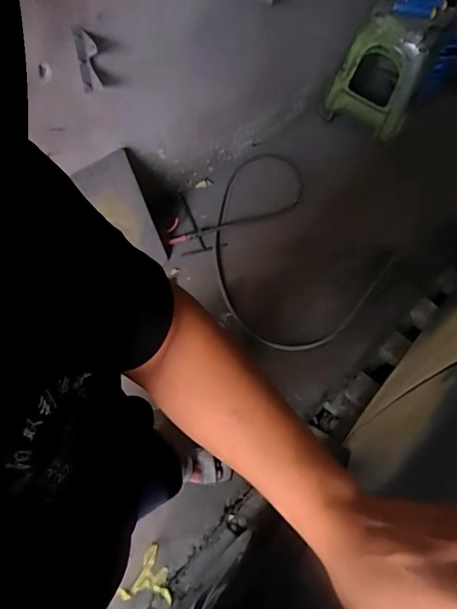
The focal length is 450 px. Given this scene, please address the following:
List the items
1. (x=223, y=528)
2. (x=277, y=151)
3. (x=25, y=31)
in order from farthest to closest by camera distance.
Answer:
(x=277, y=151) > (x=223, y=528) > (x=25, y=31)

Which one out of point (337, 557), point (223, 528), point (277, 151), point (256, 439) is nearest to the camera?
point (337, 557)

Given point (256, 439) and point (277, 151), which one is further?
point (277, 151)

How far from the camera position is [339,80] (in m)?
1.81

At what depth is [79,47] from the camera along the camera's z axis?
1.02m

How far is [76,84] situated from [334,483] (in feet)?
3.63

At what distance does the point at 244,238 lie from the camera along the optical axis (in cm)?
172.7

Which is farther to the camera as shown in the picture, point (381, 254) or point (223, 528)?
point (381, 254)

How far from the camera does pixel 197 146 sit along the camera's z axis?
1662 mm

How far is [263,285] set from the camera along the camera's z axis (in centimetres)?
167.1

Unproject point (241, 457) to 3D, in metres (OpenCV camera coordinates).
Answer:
(0.010, 0.119, 0.356)

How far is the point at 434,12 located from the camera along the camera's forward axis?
1.47 metres

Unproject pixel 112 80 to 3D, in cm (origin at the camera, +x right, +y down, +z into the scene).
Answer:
(-28.3, -54.6, 110.8)

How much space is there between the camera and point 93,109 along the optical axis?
3.822 feet

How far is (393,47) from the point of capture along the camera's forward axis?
1.55 m

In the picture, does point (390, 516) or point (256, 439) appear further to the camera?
point (256, 439)

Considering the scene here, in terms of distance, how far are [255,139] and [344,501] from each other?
5.692 ft

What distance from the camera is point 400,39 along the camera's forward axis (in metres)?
1.52

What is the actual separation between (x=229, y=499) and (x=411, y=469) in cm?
95.2

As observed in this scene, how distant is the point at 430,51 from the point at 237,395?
1711 mm

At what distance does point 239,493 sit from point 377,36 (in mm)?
1537

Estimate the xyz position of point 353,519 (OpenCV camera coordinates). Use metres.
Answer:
(0.085, 0.145, 0.308)

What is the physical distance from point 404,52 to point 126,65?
1020mm
